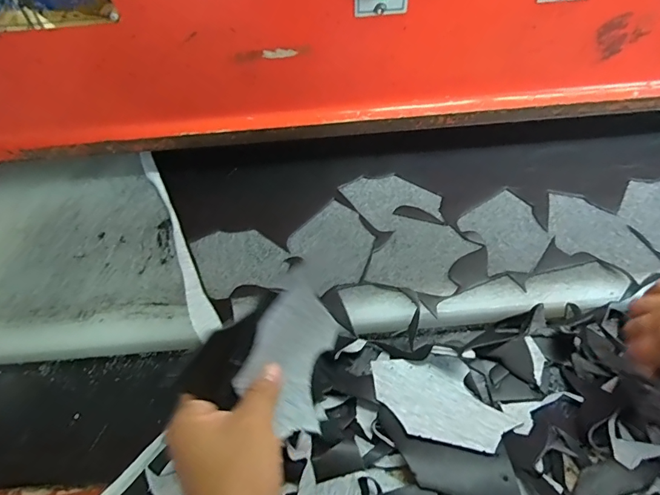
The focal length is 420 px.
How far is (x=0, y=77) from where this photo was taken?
50.6 centimetres

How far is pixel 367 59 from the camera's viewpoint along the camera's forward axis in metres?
0.536

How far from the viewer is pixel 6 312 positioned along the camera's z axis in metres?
0.474

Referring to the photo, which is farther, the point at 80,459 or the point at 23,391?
the point at 23,391

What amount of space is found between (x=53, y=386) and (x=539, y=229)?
1.952ft

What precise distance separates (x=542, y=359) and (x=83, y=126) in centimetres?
62.6

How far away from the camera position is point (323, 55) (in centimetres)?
52.8

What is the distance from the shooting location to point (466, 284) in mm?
483

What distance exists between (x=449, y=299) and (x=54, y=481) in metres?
0.424

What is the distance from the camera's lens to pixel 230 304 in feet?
1.555

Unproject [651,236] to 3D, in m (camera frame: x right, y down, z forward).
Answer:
(0.390, -0.014, 0.512)

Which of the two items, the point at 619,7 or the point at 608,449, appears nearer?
the point at 608,449

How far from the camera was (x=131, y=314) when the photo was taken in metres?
0.475

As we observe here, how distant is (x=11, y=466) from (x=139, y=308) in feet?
0.593

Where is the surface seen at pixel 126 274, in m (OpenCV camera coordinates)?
(-0.246, 0.033, 0.509)

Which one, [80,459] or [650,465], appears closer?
[650,465]

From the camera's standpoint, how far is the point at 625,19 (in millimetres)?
526

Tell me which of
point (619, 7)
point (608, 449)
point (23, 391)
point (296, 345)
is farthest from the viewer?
point (619, 7)

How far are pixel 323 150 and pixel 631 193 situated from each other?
424 millimetres

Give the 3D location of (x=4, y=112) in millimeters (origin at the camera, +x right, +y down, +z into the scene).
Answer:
(-414, -171, 536)

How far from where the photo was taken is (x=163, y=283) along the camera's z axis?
1.633 feet

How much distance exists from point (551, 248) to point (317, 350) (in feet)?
1.079

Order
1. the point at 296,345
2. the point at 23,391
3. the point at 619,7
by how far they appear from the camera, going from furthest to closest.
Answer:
the point at 619,7, the point at 23,391, the point at 296,345
